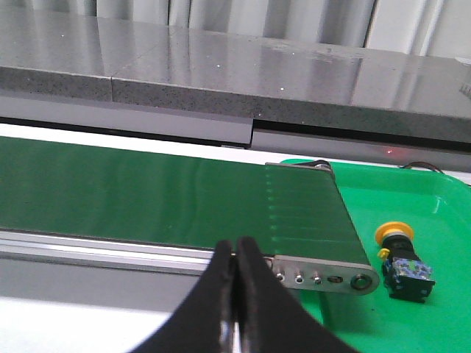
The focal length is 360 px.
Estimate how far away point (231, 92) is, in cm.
55.0
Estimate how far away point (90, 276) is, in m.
0.315
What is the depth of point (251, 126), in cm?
58.3
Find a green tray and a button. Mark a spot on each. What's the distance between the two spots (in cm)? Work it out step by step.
Green tray: at (433, 220), depth: about 46.3 cm
Button: at (400, 254), depth: about 35.3 cm
Gap across the image: about 9.4 cm
Depth gap = 46.3 - 35.3 = 11.0 cm
Straight-line distance = sqrt(gap across the image^2 + depth gap^2) = sqrt(9.4^2 + 11.0^2) = 14.5 cm
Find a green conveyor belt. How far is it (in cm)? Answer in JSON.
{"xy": [169, 195], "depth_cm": 33.3}
